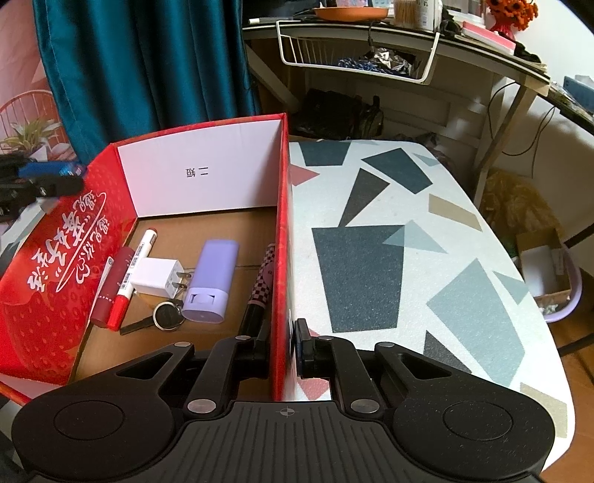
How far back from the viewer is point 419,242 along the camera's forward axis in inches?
12.26

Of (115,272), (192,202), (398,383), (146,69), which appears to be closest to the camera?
(398,383)

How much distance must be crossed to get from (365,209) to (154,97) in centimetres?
49.4

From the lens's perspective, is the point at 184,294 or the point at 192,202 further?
the point at 192,202

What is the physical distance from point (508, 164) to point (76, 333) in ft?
4.083

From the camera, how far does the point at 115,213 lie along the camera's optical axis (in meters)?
0.296

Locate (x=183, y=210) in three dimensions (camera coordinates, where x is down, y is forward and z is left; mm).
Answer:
(-66, 347, 138)

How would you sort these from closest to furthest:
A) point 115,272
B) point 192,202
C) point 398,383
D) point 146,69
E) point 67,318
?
point 398,383 < point 67,318 < point 115,272 < point 192,202 < point 146,69

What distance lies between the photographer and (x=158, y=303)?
0.860 feet

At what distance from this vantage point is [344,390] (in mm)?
62

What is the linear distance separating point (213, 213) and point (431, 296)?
0.283m

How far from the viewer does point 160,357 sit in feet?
0.249

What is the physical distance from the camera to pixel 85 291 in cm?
23.4

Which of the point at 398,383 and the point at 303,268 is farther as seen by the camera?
the point at 303,268

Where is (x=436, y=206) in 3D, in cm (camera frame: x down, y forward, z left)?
(-7.9, 35.9, -21.7)

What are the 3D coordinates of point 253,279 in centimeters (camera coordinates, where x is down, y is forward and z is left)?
(2.0, 28.0, 3.5)

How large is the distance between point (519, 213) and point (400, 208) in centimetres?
71.6

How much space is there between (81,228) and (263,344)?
25.8 centimetres

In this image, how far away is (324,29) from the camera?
433 millimetres

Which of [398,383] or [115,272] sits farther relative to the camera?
[115,272]

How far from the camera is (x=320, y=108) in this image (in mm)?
844

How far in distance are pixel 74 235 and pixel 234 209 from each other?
20.5 centimetres

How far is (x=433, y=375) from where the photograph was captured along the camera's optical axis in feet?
0.226
